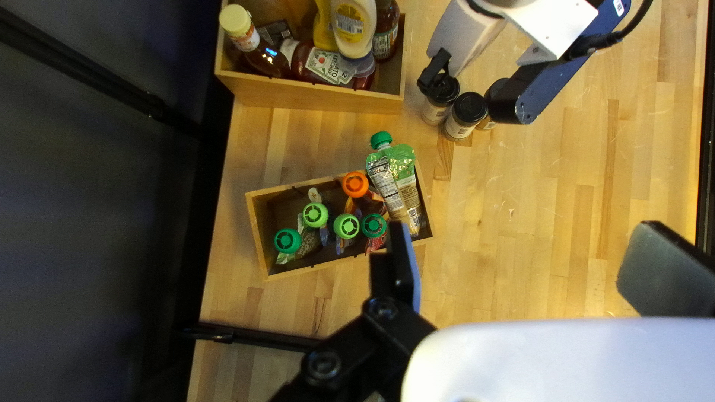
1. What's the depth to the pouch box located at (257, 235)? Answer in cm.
I'd estimate 57.4cm.
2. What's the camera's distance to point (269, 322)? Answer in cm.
I'd estimate 63.8cm.
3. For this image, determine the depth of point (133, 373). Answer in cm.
Depth: 76.8cm.
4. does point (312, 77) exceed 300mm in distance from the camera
yes
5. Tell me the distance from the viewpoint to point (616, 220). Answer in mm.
Close to 617mm.
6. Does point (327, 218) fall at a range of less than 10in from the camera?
no
